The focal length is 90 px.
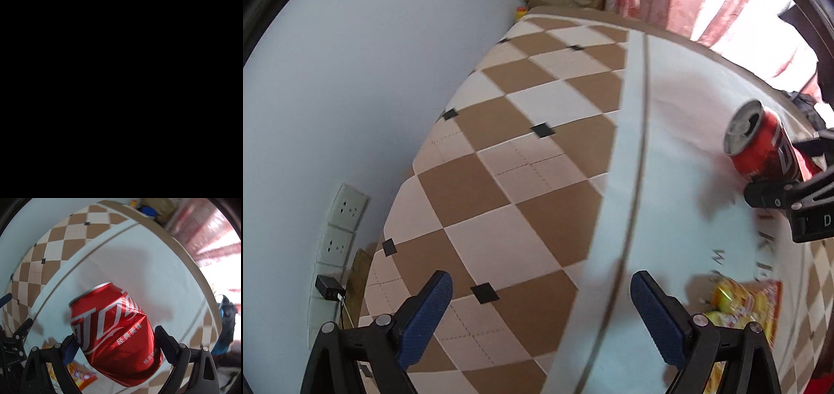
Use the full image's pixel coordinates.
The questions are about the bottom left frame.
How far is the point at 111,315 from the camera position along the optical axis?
77mm

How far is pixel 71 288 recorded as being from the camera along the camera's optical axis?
0.136m

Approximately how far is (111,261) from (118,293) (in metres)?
0.081

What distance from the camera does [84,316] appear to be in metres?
0.073

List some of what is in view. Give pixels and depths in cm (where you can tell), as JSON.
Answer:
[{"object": "dented red soda can", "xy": [111, 330], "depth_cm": 7.7}, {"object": "dark bag", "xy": [227, 318]}, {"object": "white table", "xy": [135, 265], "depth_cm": 14.2}]

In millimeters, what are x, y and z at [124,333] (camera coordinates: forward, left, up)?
(80, -5, -29)

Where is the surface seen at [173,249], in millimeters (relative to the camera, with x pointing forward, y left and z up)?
(158, -119, 112)

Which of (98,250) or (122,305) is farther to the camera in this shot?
(98,250)

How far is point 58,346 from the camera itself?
0.220 ft

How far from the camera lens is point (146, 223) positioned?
0.149 metres

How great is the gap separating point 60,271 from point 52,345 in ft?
0.462

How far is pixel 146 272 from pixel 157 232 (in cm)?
11.8

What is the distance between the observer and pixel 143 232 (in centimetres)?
14.6

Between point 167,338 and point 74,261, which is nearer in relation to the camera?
point 167,338

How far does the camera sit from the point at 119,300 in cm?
8.1

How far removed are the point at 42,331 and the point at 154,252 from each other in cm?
26.4

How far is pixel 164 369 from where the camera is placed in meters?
0.136
